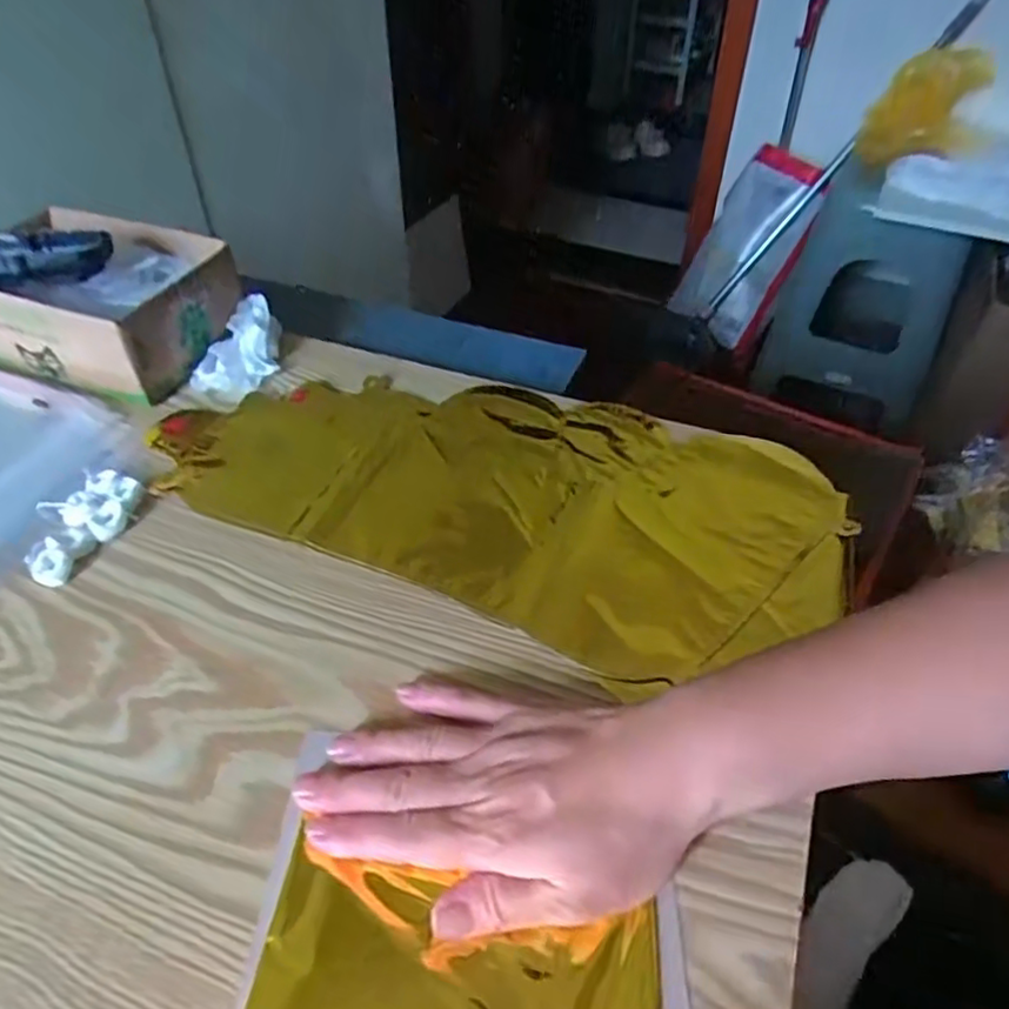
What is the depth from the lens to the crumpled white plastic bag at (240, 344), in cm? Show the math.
Edges: (266, 298), (197, 399)
Actual size across the line of sight ≈ 9.3 cm
Size in the image = √((266 − 197)² + (399 − 298)²) = 122 px
Focal length ≈ 730 px
Depth = focal length × actual size ÷ size in the image = 730 × 9.3 ÷ 122 = 55.6 cm
